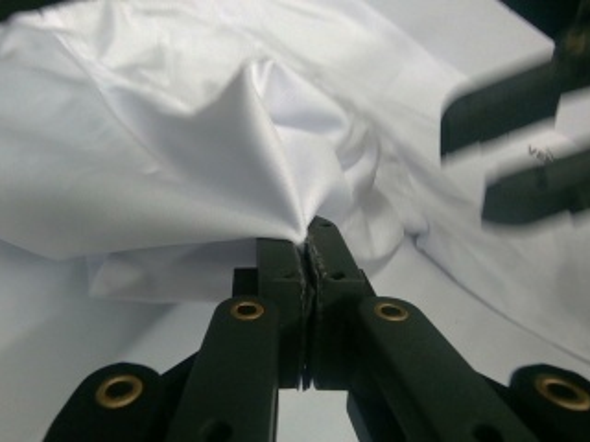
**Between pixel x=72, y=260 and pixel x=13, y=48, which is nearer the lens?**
Pixel x=72, y=260.

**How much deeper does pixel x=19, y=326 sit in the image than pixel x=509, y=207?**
31mm.

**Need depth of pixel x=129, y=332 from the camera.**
162mm.

